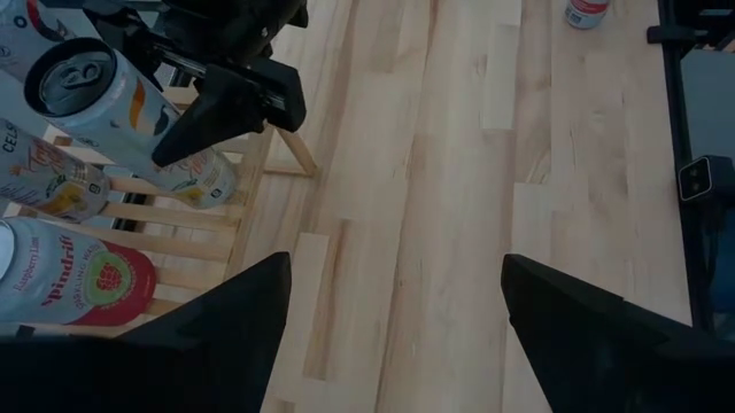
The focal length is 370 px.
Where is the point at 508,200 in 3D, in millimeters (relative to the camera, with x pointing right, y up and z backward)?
(182, 13, -490)

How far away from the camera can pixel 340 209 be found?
1.680 feet

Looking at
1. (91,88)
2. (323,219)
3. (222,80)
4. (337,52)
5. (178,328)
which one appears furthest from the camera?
(337,52)

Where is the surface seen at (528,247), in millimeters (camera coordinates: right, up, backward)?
(200, -47, -467)

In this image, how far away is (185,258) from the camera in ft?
1.101

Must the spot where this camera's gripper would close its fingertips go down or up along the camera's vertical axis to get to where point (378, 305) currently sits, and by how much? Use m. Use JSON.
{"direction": "down", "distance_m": 0.100}

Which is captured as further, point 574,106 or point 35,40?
point 574,106

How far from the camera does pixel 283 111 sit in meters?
0.271

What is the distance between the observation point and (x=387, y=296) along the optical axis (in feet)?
1.529

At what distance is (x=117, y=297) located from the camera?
11.18 inches

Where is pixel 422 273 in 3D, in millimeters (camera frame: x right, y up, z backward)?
(66, -80, -471)

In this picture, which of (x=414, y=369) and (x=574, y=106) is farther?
(x=574, y=106)

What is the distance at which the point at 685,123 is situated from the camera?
1.621 feet

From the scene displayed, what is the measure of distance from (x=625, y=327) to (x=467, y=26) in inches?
24.58

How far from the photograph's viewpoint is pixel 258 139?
1.197ft

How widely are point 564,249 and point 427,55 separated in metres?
0.351

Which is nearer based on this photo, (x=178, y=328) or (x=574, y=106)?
(x=178, y=328)

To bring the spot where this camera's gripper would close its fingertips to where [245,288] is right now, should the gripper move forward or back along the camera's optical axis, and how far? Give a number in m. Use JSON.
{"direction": "back", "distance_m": 0.031}

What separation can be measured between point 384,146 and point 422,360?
291mm

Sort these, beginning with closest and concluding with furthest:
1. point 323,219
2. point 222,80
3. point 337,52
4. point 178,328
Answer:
point 178,328, point 222,80, point 323,219, point 337,52

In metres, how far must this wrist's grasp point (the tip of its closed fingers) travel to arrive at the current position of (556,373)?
0.045

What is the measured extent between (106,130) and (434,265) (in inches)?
14.51

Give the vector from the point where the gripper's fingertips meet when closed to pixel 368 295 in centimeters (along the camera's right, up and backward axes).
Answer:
(-1.2, -8.8, -36.0)

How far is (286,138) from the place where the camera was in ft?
1.427

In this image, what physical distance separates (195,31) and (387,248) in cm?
32.0

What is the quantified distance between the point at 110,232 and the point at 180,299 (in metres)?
0.097

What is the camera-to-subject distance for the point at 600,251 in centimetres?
45.4
